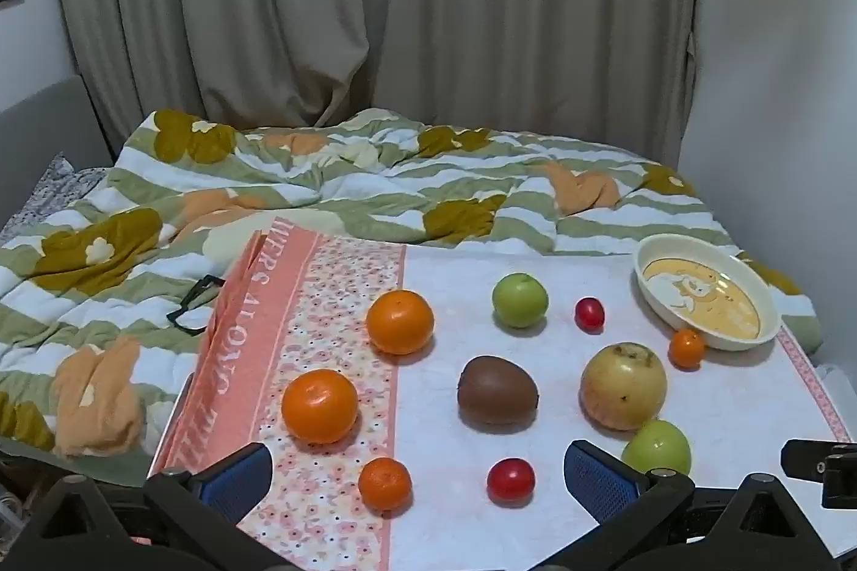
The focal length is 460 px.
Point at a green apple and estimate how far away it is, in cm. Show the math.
Position in the image: (520, 301)
Edges: (499, 281), (538, 320)
Span in pixels = √((538 - 499)² + (320 - 281)²) = 55 px
Actual span ≈ 5.2 cm
Depth = focal length × actual span / span in pixels = 460 × 5.2 / 55 = 43.5 cm
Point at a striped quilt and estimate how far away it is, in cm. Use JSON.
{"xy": [58, 356], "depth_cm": 65.5}
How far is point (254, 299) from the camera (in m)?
0.463
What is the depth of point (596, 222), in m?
0.963
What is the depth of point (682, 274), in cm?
49.9
